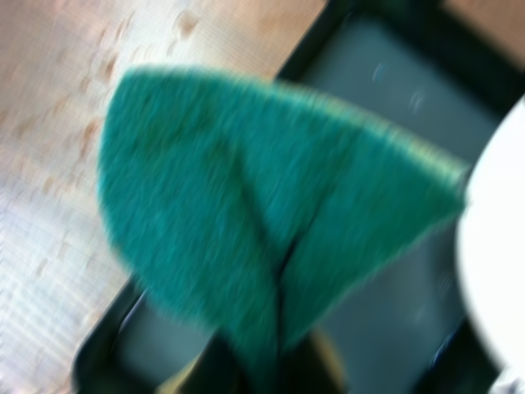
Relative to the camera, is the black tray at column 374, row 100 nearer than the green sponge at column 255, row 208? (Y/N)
N
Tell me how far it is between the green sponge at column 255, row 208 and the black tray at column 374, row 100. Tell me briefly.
Roughly 16.9 centimetres in a straight line.
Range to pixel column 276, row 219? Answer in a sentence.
It's roughly 7.5 centimetres from the lens.
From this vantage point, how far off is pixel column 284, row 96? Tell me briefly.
7.3 centimetres or so.
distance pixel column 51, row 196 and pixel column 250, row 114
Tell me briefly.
18.8 centimetres or so.
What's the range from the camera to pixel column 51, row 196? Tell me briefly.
Close to 21.3 centimetres.
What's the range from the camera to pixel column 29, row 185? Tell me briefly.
Somewhere near 21.3 centimetres.
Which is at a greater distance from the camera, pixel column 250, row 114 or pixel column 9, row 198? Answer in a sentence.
Pixel column 9, row 198 is farther.
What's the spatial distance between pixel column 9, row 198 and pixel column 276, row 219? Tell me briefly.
Roughly 20.7 centimetres in a straight line.
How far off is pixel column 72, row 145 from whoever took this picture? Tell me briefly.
Roughly 21.3 centimetres.
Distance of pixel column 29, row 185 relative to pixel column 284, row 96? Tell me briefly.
Somewhere around 20.1 centimetres.
